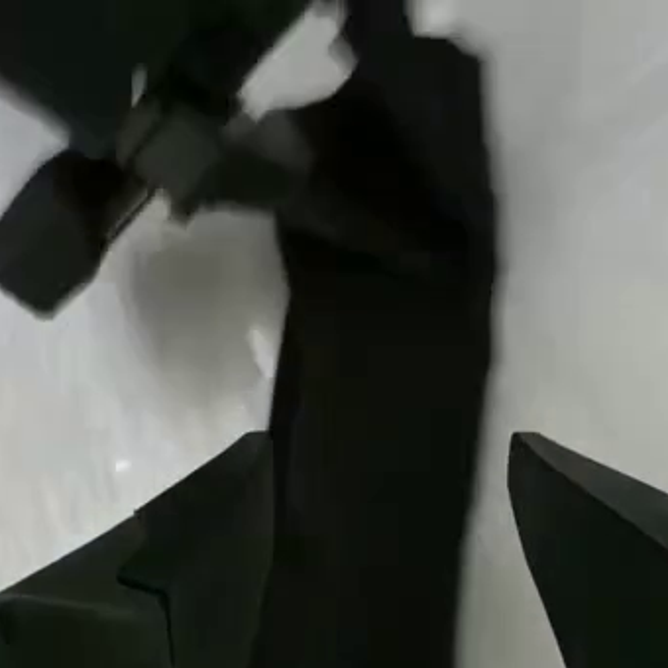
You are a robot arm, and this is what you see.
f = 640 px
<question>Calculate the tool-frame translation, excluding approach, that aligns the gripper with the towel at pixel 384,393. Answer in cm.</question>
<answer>0.4 cm right, then 3.0 cm down</answer>
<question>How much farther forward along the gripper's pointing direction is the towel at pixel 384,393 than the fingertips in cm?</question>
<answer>around 10.3 cm</answer>
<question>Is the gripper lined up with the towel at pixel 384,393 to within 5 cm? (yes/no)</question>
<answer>yes</answer>
